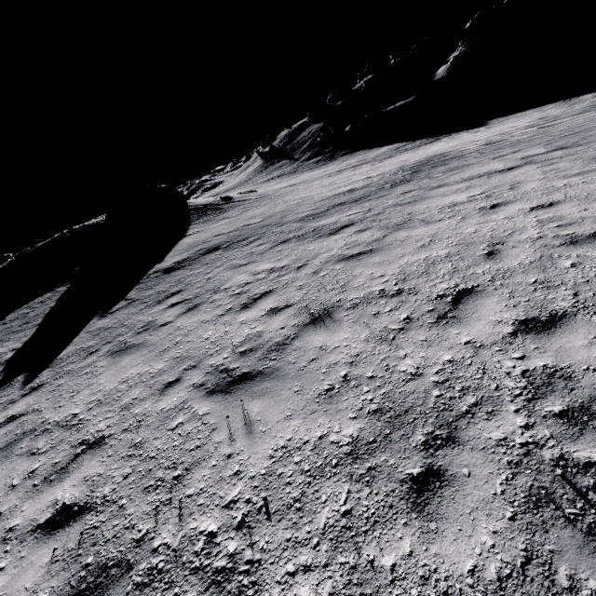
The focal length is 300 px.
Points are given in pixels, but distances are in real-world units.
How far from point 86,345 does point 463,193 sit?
11701 mm

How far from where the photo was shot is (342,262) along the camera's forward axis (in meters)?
6.97

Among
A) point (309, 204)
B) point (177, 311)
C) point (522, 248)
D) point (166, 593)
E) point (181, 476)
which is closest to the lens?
point (166, 593)

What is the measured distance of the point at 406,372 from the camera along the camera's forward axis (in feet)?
11.4

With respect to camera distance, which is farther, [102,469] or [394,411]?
[102,469]

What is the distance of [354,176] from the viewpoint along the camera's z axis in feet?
70.5

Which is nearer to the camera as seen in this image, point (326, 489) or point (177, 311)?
point (326, 489)

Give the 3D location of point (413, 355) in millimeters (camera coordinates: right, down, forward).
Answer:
(1411, 703, 3656)

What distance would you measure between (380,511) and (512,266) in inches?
158

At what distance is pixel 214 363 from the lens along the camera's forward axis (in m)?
5.11

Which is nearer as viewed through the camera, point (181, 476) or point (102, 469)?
point (181, 476)

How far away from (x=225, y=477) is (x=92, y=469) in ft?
7.01

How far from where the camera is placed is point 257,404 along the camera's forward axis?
152 inches

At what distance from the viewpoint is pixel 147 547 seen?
275 centimetres

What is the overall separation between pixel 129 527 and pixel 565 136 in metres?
17.8

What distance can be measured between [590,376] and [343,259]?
4.97 m

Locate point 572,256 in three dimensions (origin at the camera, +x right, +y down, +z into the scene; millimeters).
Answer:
(3901, -589, 4238)

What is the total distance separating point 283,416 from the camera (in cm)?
354

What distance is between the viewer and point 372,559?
210cm

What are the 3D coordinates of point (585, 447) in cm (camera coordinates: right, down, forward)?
(216, 112, 224)

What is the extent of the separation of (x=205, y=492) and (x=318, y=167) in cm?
4730

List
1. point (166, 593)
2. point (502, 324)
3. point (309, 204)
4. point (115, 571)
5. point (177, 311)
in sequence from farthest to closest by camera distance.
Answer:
point (309, 204) > point (177, 311) > point (502, 324) > point (115, 571) > point (166, 593)

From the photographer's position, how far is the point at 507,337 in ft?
11.1
